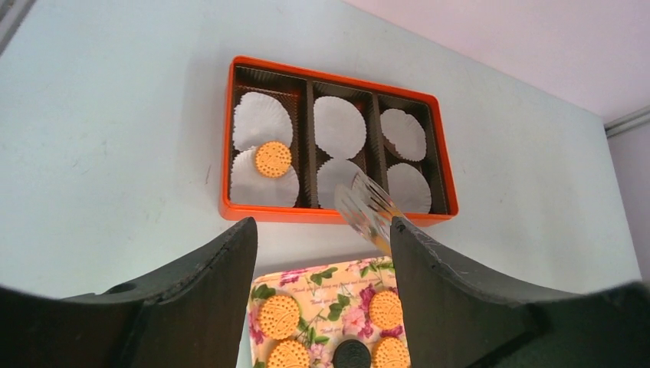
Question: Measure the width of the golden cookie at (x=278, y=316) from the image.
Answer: 4.6 centimetres

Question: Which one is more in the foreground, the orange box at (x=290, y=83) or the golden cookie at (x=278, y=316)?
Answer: The golden cookie

